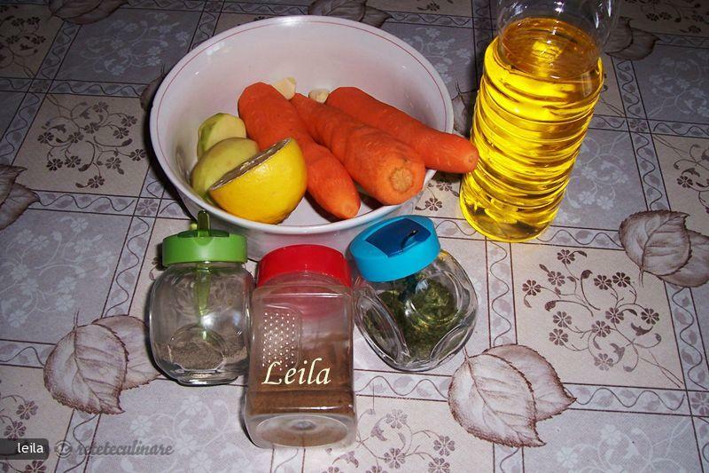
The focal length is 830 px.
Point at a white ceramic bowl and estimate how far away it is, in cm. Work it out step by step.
Pixel: (312, 69)
Endpoints: (152, 141), (434, 69)
Size in pixels = √((434 - 152)² + (141 - 69)²) = 291 px
Real size ≈ 19.9 cm
Distance from the camera = focal length × real size / size in pixels = 830 × 19.9 / 291 = 56.8 cm
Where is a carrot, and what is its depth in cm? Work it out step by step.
Pixel: (407, 130)
Endpoints: (331, 92), (474, 165)
Size in pixels = √((474 - 331)² + (165 - 92)²) = 161 px
Real size ≈ 10.3 cm
Distance from the camera = focal length × real size / size in pixels = 830 × 10.3 / 161 = 53.1 cm
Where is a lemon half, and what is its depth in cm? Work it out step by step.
Pixel: (264, 185)
Endpoints: (222, 208), (304, 162)
Size in pixels = √((304 - 222)² + (208 - 162)²) = 94 px
Real size ≈ 5.6 cm
Distance from the camera = focal length × real size / size in pixels = 830 × 5.6 / 94 = 49.4 cm
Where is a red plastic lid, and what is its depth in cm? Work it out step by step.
Pixel: (304, 263)
Endpoints: (259, 263), (346, 263)
Size in pixels = 346 - 259 = 87 px
Real size ≈ 5.1 cm
Distance from the camera = focal length × real size / size in pixels = 830 × 5.1 / 87 = 48.7 cm
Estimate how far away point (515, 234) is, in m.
0.580
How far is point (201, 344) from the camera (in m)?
0.488
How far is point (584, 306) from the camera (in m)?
0.552
